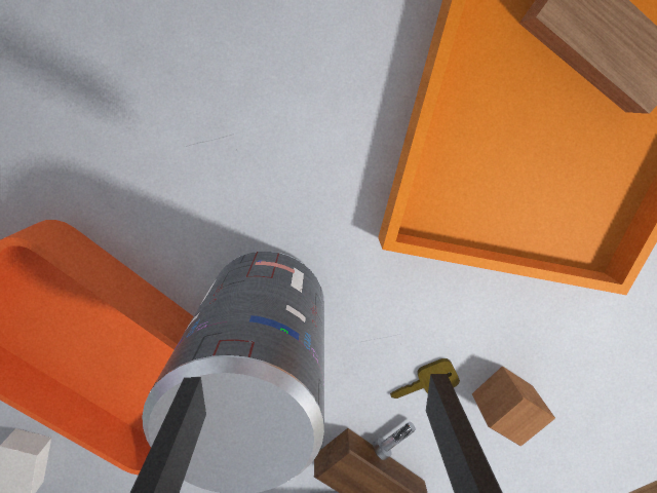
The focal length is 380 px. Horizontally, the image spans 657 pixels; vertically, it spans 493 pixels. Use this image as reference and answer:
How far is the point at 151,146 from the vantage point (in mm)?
215

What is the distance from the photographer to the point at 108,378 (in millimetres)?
273

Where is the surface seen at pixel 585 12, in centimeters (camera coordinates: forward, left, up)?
(17.5, -11.9, 10.8)

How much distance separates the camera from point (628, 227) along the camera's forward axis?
233 mm

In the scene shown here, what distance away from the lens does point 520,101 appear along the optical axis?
20.5 cm

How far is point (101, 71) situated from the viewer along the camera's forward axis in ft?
0.656

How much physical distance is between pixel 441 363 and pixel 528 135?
16.0 cm

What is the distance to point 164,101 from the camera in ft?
0.675

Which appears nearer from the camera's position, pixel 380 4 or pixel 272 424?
pixel 272 424

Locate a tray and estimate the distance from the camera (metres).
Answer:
(82,340), 0.260 metres

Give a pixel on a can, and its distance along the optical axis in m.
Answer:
(252, 375), 0.140 m

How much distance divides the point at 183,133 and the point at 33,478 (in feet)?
0.968

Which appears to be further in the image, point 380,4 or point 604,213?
point 604,213

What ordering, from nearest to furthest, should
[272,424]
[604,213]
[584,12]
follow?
[272,424]
[584,12]
[604,213]

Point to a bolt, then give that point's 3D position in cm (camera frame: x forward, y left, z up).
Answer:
[391, 441], at (29.0, -4.8, -14.9)

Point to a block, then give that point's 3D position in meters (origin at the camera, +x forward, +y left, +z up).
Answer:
[602, 46], at (0.180, -0.131, 0.096)

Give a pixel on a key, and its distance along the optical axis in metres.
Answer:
(424, 377), 0.275 metres

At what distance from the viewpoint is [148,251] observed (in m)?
0.239

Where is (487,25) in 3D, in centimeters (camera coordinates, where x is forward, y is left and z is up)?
(19.1, -8.0, 11.2)

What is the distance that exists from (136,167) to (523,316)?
267 mm

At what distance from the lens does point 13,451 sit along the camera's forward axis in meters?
0.281

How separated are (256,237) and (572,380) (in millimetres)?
255
